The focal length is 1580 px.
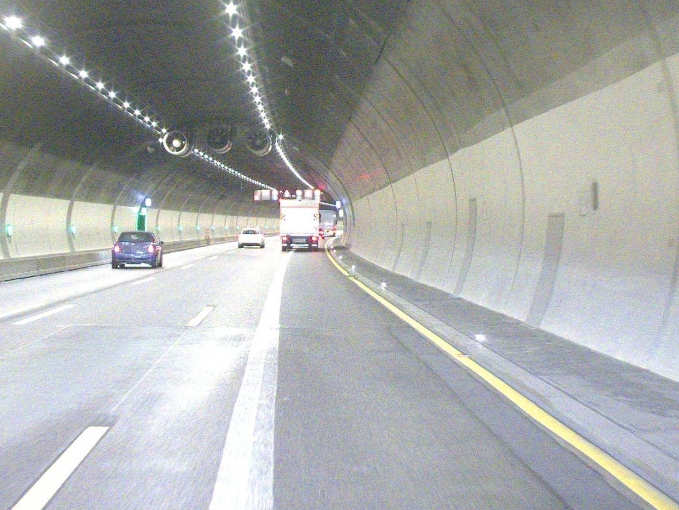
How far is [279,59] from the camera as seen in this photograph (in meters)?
54.4

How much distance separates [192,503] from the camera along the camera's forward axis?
865 centimetres

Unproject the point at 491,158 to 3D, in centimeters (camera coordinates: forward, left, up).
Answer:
(3011, -289, 182)

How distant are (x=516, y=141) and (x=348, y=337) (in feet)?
20.2

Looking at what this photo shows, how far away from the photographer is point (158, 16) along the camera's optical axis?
1958 inches

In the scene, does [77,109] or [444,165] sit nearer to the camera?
[444,165]

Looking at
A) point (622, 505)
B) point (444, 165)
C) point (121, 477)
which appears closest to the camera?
point (622, 505)

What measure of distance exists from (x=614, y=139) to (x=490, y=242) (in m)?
12.4

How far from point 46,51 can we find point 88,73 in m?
9.23

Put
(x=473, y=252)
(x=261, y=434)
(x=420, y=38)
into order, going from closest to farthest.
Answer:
(x=261, y=434) → (x=420, y=38) → (x=473, y=252)

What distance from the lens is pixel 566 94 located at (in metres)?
20.8

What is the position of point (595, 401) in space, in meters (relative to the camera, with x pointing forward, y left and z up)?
(13.26, -2.15, -1.22)

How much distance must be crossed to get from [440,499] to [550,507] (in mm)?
664

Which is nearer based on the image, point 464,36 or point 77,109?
point 464,36

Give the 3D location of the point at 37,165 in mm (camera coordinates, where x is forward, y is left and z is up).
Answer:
(71560, 13803, 4079)

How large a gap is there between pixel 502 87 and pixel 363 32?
1081 cm

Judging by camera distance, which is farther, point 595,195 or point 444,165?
point 444,165

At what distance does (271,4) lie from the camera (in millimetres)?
41284

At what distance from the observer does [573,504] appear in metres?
8.66

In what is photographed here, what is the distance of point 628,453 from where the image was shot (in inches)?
409

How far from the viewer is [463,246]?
35858mm

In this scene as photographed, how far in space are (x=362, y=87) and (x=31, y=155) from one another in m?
26.1

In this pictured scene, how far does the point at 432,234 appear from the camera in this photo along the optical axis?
44.3 m
